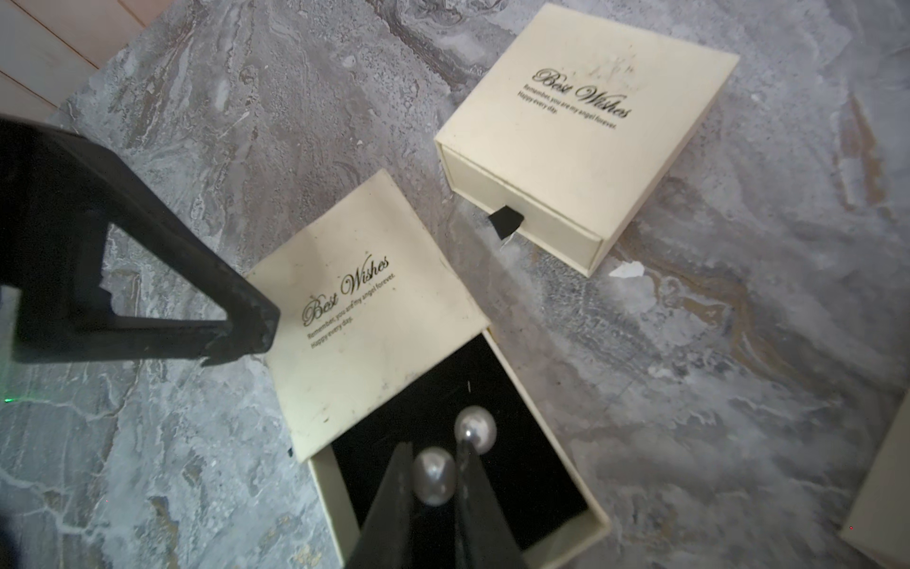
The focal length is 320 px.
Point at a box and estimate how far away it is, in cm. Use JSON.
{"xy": [564, 139], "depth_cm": 11.8}
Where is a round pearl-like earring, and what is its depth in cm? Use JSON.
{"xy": [431, 471], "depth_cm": 7.9}
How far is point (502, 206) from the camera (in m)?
0.140
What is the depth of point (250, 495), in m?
0.144
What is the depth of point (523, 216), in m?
0.130
